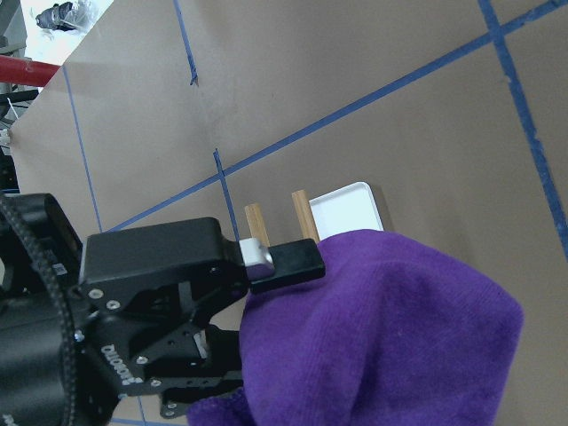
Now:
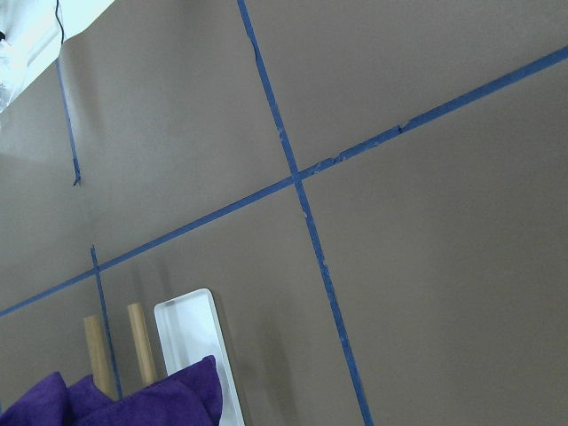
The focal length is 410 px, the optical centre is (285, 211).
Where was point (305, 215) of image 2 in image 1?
[509, 79]
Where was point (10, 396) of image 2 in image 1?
hidden
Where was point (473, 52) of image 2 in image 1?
out of view
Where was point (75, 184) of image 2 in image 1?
[192, 83]
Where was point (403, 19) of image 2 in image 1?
out of view
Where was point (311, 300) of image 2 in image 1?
[514, 183]
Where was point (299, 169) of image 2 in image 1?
[501, 21]
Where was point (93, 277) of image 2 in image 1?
[218, 182]
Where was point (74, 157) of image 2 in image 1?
[189, 54]
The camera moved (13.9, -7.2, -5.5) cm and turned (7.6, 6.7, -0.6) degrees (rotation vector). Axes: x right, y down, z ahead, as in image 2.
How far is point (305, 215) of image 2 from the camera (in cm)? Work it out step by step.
Same point in image 1: (509, 79)
Lens distortion: small
Corrected for the turn = (509, 79) rotated by (-7.6, -6.7, 0.6) degrees = (445, 144)
Parallax in x = 445 − 305 = 140 px
Pixels from centre = 445 − 285 = 160 px
Depth = (focal length × move right − pixels from centre × move ahead) / parallax = (410 × 13.9 − 160 × (-5.5)) / 140 = (5699 − (-880)) / 140 = 6579 / 140 = 47.0 cm
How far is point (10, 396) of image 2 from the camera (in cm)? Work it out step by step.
Same point in image 1: hidden, so can't triangulate
Estimated depth ≈ 82.4 cm
